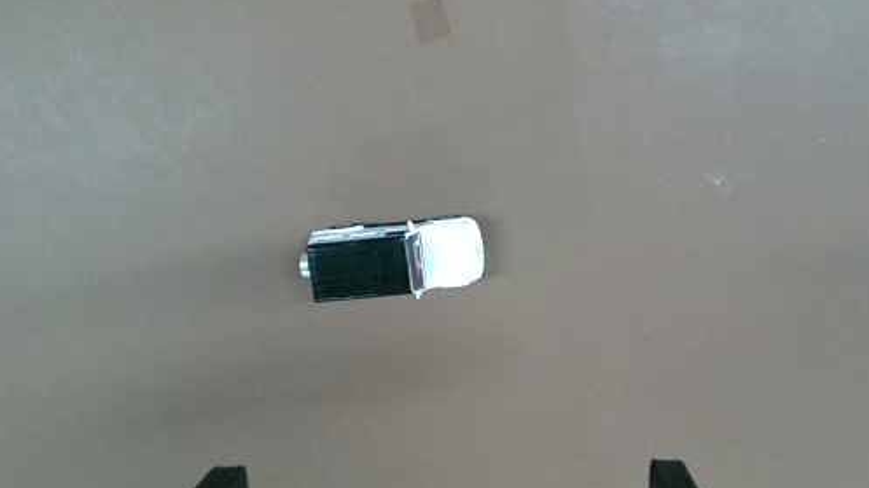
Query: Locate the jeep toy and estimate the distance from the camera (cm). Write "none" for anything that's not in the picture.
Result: 394,263, 48.2 cm
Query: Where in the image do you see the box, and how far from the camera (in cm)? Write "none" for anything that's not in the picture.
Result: none
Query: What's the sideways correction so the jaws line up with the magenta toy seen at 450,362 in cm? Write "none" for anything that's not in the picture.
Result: none
